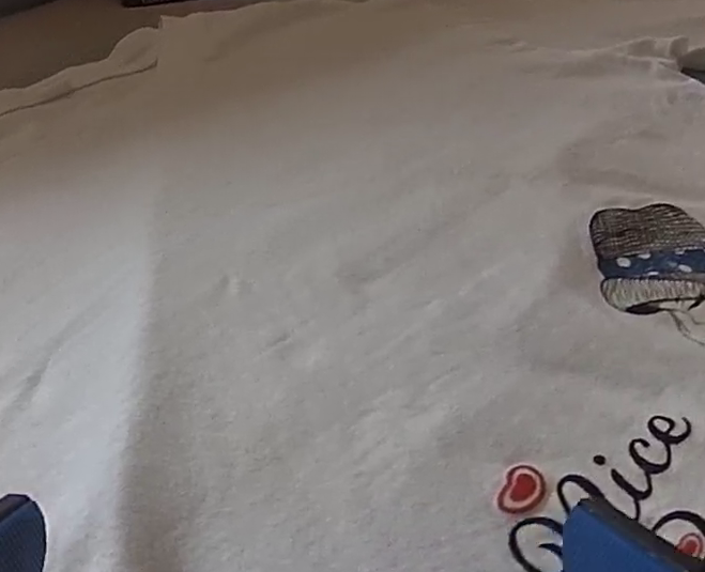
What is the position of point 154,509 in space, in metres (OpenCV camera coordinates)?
(-0.044, 0.050, 0.168)

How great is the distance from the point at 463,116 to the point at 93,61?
0.668 ft

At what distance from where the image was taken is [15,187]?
0.942 ft

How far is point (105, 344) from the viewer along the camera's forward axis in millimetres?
212

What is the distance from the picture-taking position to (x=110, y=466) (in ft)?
0.582

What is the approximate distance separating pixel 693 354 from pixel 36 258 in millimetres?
206

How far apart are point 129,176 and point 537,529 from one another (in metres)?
0.197

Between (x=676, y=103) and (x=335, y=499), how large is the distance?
0.799 ft

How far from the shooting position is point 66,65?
0.391 m

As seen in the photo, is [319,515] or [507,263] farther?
[507,263]

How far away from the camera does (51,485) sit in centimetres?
17.4

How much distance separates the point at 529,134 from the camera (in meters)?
0.301

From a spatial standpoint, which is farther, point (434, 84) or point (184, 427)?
point (434, 84)

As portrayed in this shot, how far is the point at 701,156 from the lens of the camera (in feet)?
0.954

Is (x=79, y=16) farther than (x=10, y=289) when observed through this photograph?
Yes

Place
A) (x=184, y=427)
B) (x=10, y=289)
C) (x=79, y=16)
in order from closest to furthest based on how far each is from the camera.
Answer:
1. (x=184, y=427)
2. (x=10, y=289)
3. (x=79, y=16)

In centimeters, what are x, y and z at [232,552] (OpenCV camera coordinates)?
(-2.5, 5.6, 16.1)

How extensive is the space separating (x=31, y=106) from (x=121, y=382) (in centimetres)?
20.3

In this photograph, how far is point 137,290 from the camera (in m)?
0.231

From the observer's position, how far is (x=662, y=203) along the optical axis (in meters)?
0.268

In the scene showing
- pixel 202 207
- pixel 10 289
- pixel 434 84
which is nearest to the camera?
pixel 10 289

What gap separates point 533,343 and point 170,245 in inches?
4.59

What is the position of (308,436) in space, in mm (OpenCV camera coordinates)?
(-10, 36, 186)
